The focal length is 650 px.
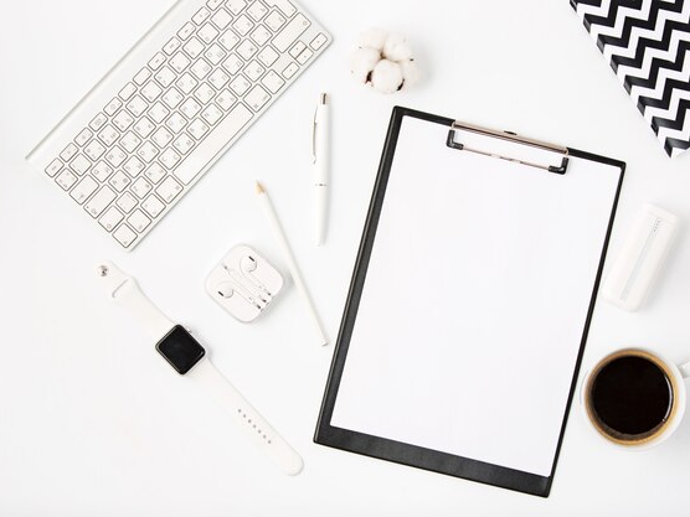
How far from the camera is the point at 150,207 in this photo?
2.32ft

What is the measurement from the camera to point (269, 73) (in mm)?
706

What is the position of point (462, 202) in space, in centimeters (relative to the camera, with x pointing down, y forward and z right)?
(-6, 71, 13)

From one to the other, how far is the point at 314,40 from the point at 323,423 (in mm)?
420

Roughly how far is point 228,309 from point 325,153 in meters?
0.20

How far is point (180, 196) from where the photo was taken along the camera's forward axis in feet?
2.32

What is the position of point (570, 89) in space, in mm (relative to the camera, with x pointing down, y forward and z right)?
(-187, 720, 250)

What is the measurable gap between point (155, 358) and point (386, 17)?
1.50 feet

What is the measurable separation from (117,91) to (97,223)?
15 centimetres

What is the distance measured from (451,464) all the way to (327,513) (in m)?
0.15

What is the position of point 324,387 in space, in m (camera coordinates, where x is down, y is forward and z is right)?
(0.14, 0.72, -0.02)

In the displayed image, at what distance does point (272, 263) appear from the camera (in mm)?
715

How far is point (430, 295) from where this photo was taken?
27.9 inches

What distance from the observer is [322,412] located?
0.71 metres

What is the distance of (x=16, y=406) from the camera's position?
0.72 m

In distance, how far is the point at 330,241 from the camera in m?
0.72

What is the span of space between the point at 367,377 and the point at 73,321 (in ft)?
1.09

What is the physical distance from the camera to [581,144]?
0.72 m
